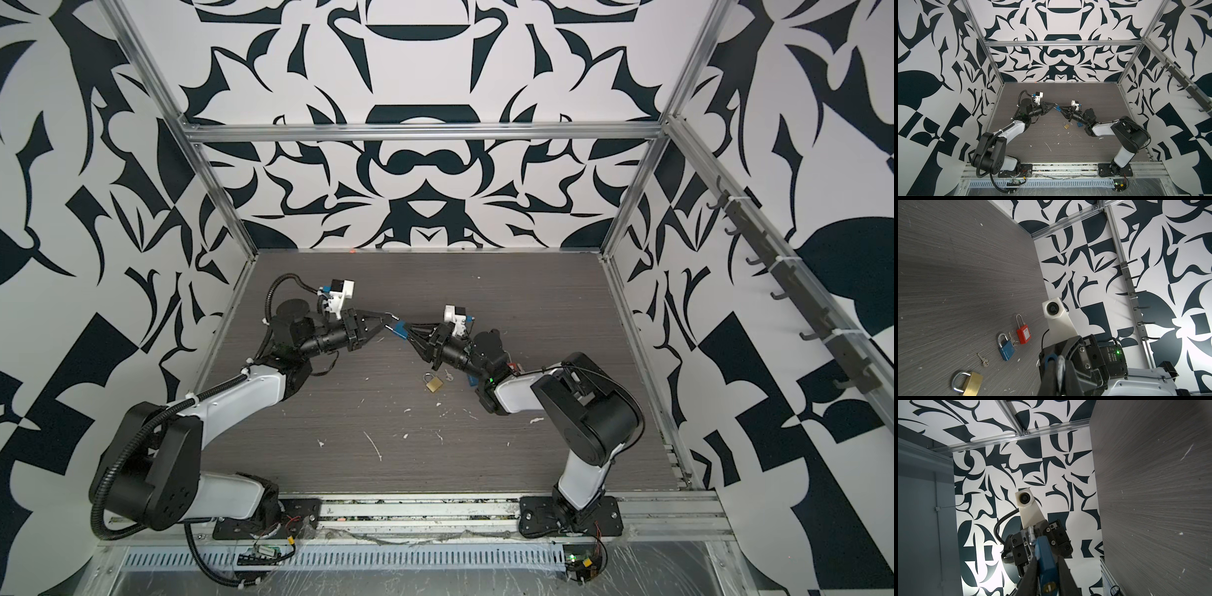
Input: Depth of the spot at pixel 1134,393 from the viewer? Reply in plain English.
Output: The distance from the camera to the spot at pixel 1134,393 comes out to 28.9 centimetres.
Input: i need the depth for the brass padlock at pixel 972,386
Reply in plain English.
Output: The brass padlock at pixel 972,386 has a depth from the camera of 23.6 centimetres.
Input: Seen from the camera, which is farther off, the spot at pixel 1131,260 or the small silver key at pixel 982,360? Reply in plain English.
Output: Between the spot at pixel 1131,260 and the small silver key at pixel 982,360, the greater distance from the camera belongs to the spot at pixel 1131,260.
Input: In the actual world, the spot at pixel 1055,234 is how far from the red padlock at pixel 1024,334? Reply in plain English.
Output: The straight-line distance between the spot at pixel 1055,234 and the red padlock at pixel 1024,334 is 61.2 centimetres.
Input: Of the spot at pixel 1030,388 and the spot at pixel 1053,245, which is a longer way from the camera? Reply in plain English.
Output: Of the spot at pixel 1030,388 and the spot at pixel 1053,245, the more remote from the camera is the spot at pixel 1053,245.
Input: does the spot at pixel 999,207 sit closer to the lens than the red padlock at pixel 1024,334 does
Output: no
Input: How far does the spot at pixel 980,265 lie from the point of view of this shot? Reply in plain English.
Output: The scene depth at the spot at pixel 980,265 is 33.5 centimetres.
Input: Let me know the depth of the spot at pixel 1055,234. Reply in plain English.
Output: The z-distance from the camera to the spot at pixel 1055,234 is 77.7 centimetres.
